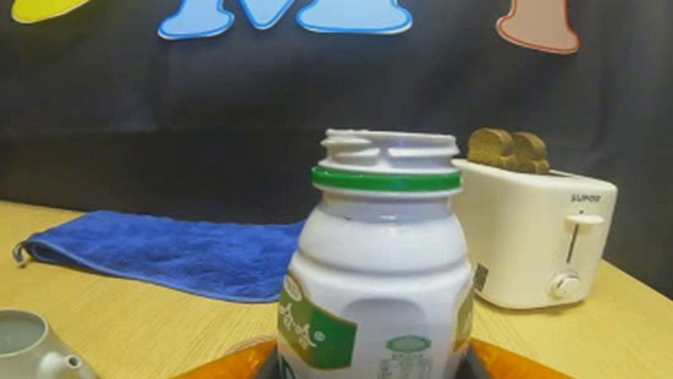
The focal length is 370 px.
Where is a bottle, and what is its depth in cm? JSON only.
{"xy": [374, 305], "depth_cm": 9.4}
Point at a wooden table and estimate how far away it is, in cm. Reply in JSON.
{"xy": [636, 341], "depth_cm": 23.8}
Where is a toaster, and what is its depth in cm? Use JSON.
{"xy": [533, 237], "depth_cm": 28.2}
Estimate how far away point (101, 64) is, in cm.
42.6
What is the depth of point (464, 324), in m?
0.107
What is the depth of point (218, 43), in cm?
41.9
